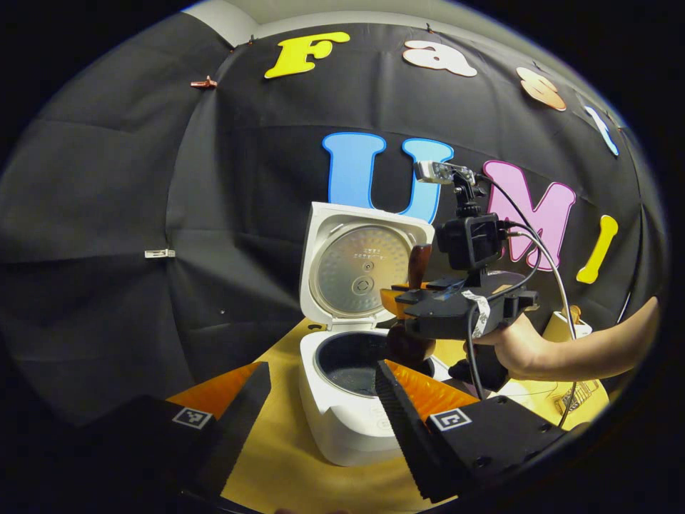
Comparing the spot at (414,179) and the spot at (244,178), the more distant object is the spot at (244,178).
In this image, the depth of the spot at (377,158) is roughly 0.53 m.
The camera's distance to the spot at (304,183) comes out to 0.59 m.
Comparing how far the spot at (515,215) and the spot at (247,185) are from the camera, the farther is the spot at (247,185).
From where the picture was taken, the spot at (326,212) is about 0.33 m away.
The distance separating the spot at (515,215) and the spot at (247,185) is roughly 0.77 m.
